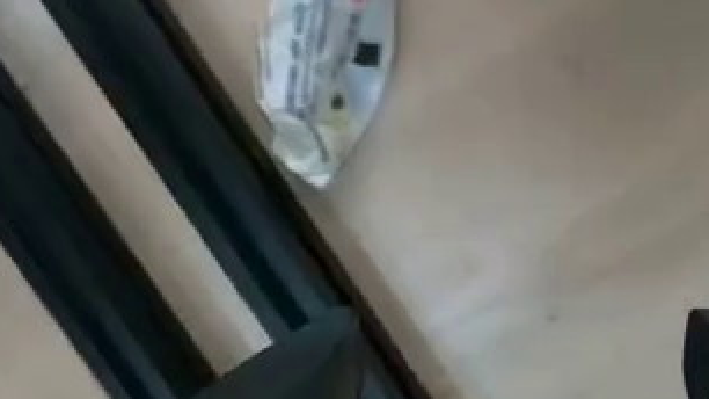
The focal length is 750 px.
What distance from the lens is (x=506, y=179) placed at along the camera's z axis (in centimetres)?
19.1

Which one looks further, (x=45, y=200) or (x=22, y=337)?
(x=22, y=337)

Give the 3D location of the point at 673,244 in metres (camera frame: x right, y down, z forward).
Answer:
(0.080, 0.011, 0.180)

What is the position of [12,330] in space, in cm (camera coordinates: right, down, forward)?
(-10.7, 4.2, 25.4)

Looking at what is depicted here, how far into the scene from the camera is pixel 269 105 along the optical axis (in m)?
0.19

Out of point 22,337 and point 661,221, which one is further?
point 22,337

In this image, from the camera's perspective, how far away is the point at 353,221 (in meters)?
0.21

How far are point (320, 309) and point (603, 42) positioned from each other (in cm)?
9.9

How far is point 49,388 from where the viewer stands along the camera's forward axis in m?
0.25

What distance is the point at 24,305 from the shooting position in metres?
0.25

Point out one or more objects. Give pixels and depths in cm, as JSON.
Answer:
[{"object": "black frame rail", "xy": [121, 45], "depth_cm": 20.8}]

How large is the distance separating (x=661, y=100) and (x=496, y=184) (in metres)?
0.05

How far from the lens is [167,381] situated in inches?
8.65

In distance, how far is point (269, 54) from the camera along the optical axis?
7.53 inches

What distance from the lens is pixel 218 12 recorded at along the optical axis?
20.9cm

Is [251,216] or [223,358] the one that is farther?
[223,358]

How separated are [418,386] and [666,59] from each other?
0.11 meters

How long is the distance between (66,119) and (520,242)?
13.5 cm
